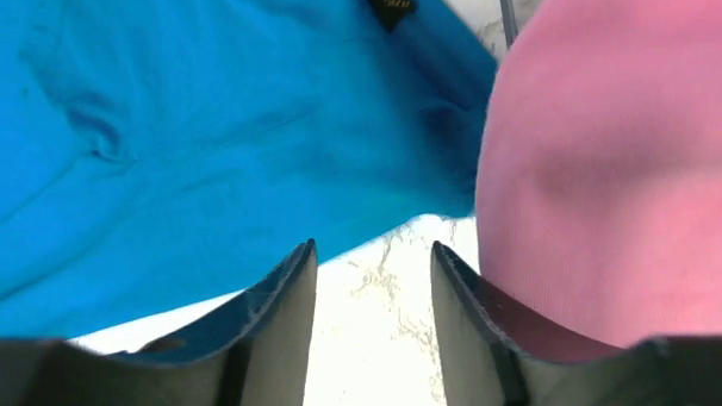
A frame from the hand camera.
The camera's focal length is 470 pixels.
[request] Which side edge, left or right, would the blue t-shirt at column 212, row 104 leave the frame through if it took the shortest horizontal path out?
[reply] Left
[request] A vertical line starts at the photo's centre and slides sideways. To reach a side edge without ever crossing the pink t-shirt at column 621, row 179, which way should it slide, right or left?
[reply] Left
